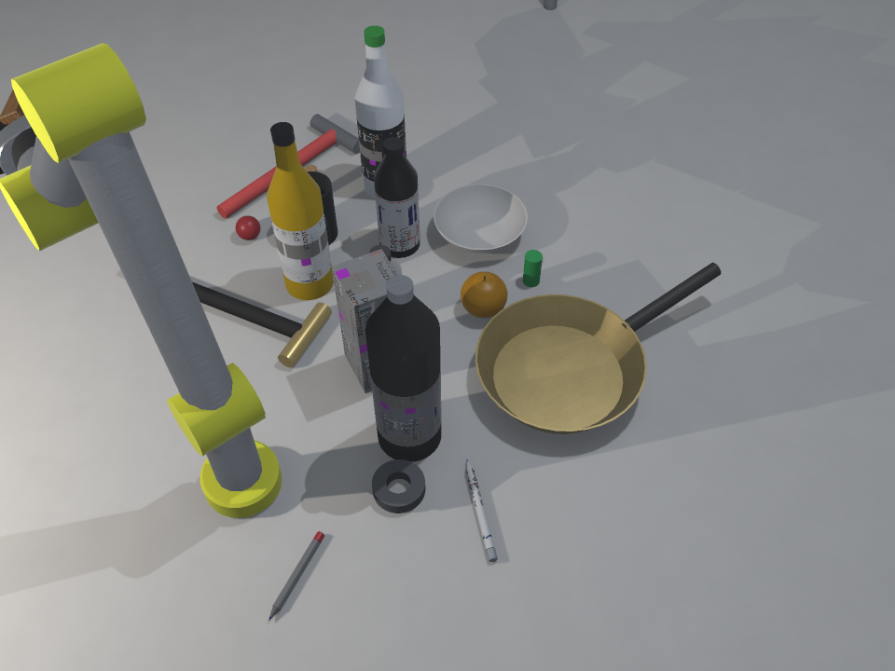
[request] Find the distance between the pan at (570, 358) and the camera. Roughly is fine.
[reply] 4 ft.
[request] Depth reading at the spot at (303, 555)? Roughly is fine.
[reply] 4 ft.
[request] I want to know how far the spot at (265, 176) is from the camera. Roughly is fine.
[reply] 5 ft.
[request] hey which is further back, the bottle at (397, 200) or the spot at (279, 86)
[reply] The spot at (279, 86).
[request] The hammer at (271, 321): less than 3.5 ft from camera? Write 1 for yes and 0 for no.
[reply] 0
